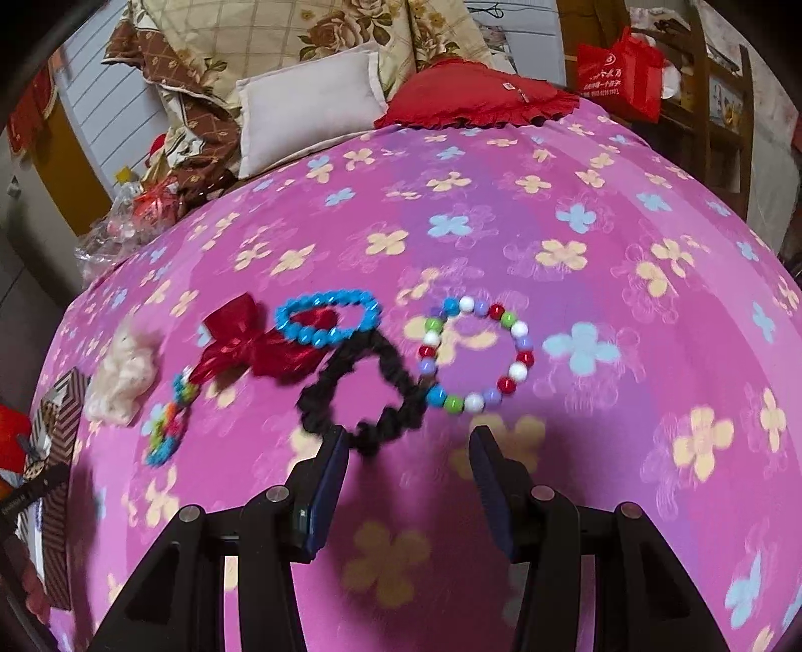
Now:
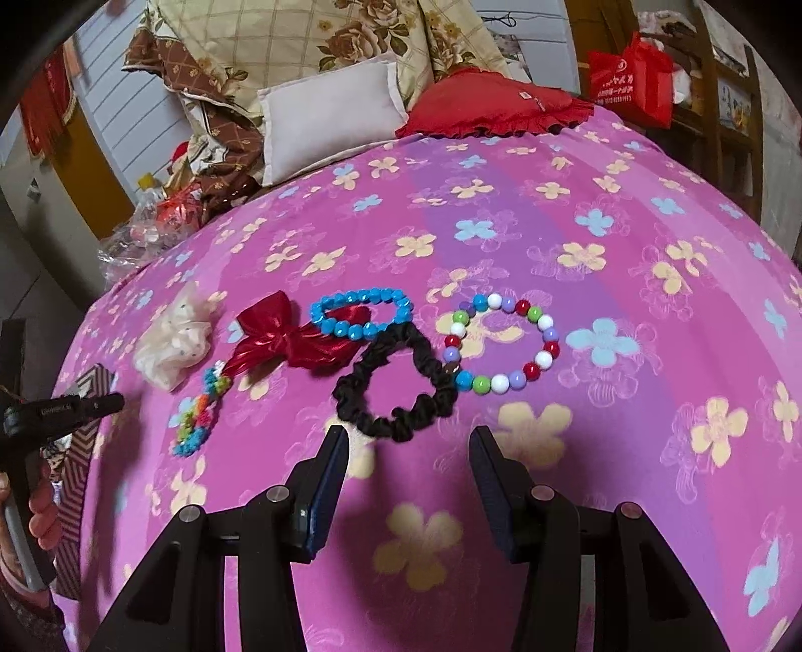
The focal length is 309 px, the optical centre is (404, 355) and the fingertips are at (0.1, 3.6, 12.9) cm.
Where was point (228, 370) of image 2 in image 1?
[195, 378]
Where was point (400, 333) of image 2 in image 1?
[366, 340]
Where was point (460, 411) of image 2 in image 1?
[428, 424]
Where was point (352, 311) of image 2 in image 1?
[318, 315]
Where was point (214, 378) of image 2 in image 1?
[182, 386]
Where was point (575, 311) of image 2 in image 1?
[553, 314]
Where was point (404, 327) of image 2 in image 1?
[370, 334]
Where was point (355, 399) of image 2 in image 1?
[319, 411]
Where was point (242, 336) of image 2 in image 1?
[210, 341]
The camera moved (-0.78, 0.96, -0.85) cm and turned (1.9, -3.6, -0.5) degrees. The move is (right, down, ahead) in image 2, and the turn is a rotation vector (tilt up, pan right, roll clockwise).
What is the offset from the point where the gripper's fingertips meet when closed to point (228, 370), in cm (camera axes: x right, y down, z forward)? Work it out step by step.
In image 1: (195, 378)
Lens distortion: too large to triangulate
Depth ≈ 18.6 cm
Right of the camera ≈ -11.9 cm
Down from the camera ≈ 1.0 cm
Offset = (right, down, depth) - fingertips = (-11.9, 1.0, 18.6) - (0.1, 3.6, 12.9) = (-12.0, -2.6, 5.7) cm
Between the fingers? no
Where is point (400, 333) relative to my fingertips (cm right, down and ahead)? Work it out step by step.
In image 1: (366, 340)
Lens distortion: small
With the camera's turn undone = (366, 340) rotated by (-1.9, 3.6, 0.5) degrees = (386, 350)
Disparity in y = 350 - 333 = 17 px
Pixels from centre = 350 - 355 = -5 px
Depth = (focal length * move down - pixels from centre * move ahead) / disparity = (309 * 0.96 - (-5) * (-0.85)) / 17 = (296.64 - 4.25) / 17 = 292.39 / 17 = 17.2 cm
Right of the camera = (x - centre x) * depth / focal length = (400 - 404) * 17.2 / 309 = -0.2 cm
Down from the camera = (y - centre y) * depth / focal length = (333 - 355) * 17.2 / 309 = -1.2 cm
Offset = (right, down, depth) - fingertips = (-0.2, -1.2, 17.2) - (0.1, 3.6, 12.9) = (-0.3, -4.8, 4.3) cm
Between the fingers? no
